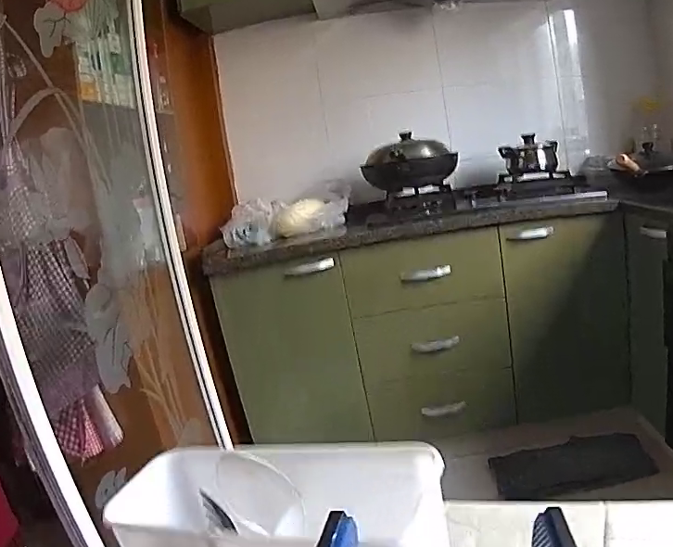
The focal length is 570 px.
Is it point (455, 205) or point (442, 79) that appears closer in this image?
point (455, 205)

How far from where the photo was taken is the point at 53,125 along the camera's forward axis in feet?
3.23

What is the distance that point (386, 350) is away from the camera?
1.71m

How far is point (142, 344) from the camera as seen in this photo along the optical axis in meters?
1.25

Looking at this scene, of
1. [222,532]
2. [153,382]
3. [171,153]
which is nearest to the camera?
[222,532]

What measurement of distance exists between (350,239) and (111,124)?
2.434ft

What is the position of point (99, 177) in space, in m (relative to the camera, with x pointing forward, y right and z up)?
(1.167, -0.518, 0.226)

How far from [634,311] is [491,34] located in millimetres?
1174

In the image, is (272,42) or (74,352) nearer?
(74,352)

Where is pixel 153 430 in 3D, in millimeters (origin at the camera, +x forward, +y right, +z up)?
(1202, -418, -330)

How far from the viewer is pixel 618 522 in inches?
13.55

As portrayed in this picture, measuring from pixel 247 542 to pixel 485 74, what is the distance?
6.966 ft

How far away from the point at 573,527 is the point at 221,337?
1532 mm

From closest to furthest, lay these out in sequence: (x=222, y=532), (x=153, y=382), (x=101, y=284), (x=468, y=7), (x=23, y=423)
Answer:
(x=222, y=532) → (x=23, y=423) → (x=101, y=284) → (x=153, y=382) → (x=468, y=7)

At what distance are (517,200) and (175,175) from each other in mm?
1012

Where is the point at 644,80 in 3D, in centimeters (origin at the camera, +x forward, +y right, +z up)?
(198.0, 117.8, 84.2)

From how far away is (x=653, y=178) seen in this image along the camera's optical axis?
1618 mm

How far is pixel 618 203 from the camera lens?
1.53 m

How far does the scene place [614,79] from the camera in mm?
1994

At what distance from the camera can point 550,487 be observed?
146.8 cm

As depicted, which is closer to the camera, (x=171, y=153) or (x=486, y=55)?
(x=171, y=153)

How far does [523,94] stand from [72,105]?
160.2 cm

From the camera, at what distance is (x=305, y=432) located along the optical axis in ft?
5.90
